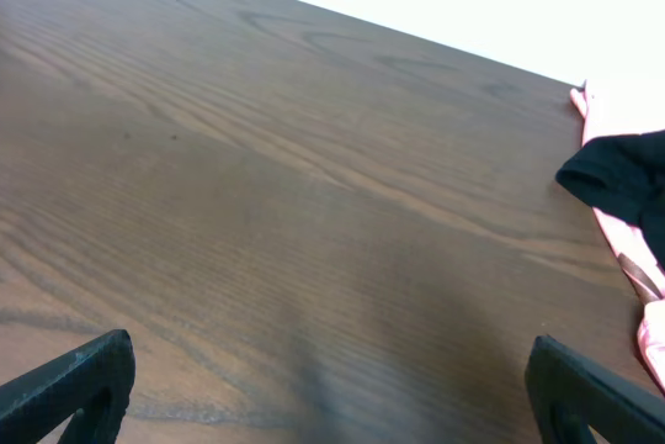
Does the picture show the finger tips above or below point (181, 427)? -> above
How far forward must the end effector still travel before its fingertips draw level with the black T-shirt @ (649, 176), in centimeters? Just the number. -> 25.5
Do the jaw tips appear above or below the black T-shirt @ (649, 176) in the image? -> below
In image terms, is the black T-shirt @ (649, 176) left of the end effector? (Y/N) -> N
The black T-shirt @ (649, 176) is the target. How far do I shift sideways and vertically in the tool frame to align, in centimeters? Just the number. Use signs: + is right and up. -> [27.3, -3.6]
